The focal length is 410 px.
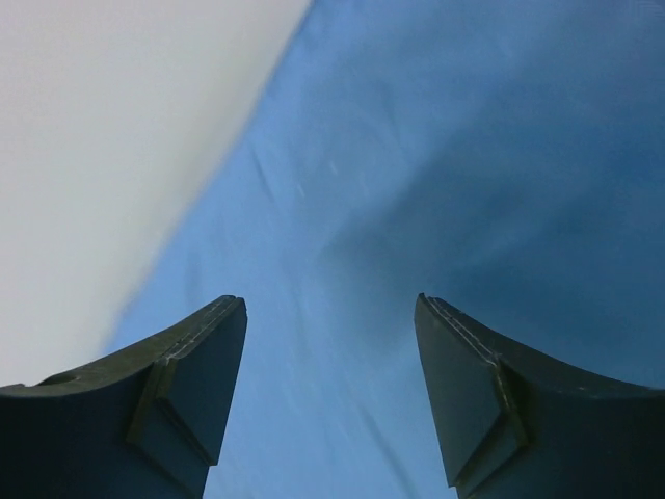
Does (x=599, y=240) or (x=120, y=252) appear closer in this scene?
(x=599, y=240)

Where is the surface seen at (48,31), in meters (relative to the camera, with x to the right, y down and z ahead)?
(-0.147, -0.117, 0.213)

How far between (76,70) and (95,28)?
24 mm

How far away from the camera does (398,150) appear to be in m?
0.158

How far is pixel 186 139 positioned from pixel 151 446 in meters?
0.169

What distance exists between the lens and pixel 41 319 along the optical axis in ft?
0.877

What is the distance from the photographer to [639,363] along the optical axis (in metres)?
0.131

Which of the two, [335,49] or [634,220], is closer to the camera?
[634,220]

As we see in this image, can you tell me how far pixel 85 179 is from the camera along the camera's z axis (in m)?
0.234

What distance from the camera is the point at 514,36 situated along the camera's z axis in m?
0.136

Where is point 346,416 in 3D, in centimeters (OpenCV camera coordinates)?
(0.8, 7.3, 18.4)

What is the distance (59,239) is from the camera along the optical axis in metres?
0.247

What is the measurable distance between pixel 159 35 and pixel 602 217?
212 mm

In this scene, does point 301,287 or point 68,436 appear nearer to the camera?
point 68,436

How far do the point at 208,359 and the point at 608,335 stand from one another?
12.6cm

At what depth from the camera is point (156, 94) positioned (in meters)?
0.211

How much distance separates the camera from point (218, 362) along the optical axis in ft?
0.384

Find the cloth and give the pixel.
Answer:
[447,156]
